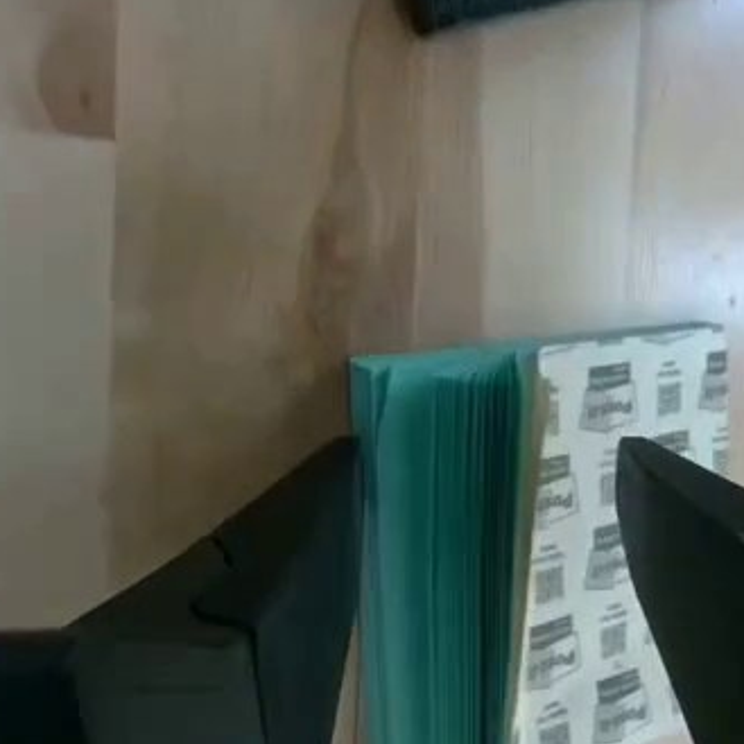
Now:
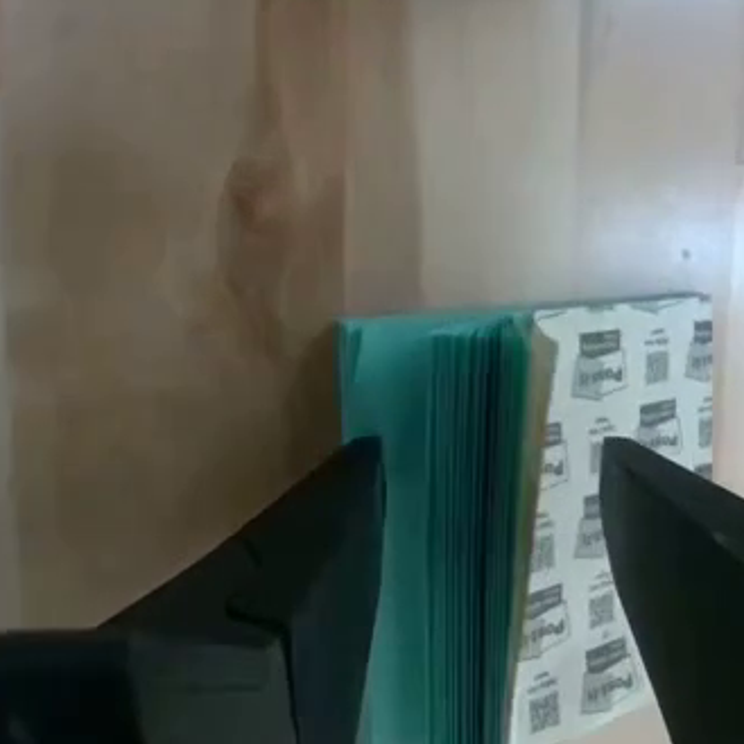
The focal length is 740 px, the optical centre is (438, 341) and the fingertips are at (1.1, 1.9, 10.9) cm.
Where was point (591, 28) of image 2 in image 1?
[648, 87]
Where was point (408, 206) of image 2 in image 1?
[473, 249]
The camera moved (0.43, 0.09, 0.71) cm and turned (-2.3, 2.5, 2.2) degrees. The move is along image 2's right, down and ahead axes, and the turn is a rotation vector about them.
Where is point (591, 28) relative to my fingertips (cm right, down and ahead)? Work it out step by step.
In image 1: (648, 87)
Lens distortion: small
Without the rotation = (648, 87) rotated by (2.3, -2.5, -2.2) degrees = (606, 49)
Parallax in y = 49 - 28 = 21 px
Pixels from centre = 49 - 341 = -292 px
Depth = (focal length * move down - pixels from centre * move ahead) / parallax = (740 * 0.09 - (-292) * 0.71) / 21 = (66.6 - (-207.32)) / 21 = 273.92 / 21 = 13.0 cm
Right of the camera = (x - centre x) * depth / focal length = (591 - 438) * 13.0 / 740 = 2.7 cm
Down from the camera = (y - centre y) * depth / focal length = (28 - 341) * 13.0 / 740 = -5.5 cm
From the fingertips = (right, down, depth) - fingertips = (2.7, -5.5, 13.0) - (1.1, 1.9, 10.9) = (1.6, -7.4, 2.1) cm
Between the fingers? no
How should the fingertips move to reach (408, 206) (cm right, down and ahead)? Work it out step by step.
In image 1: (473, 249)
Lens distortion: small
Without the rotation = (473, 249) rotated by (2.3, -2.5, -2.2) degrees = (437, 218)
Parallax in x = 437 - 408 = 29 px
Pixels from centre = 437 - 438 = -1 px
Depth = (focal length * move right - pixels from centre * move ahead) / parallax = (740 * 0.43 - (-1) * 0.71) / 29 = (318.2 - (-0.71)) / 29 = 318.91 / 29 = 11.0 cm
Right of the camera = (x - centre x) * depth / focal length = (408 - 438) * 11.0 / 740 = -0.4 cm
Down from the camera = (y - centre y) * depth / focal length = (206 - 341) * 11.0 / 740 = -2.0 cm
From the fingertips = (right, down, depth) - fingertips = (-0.4, -2.0, 11.0) - (1.1, 1.9, 10.9) = (-1.5, -3.9, 0.1) cm
Between the fingers? no
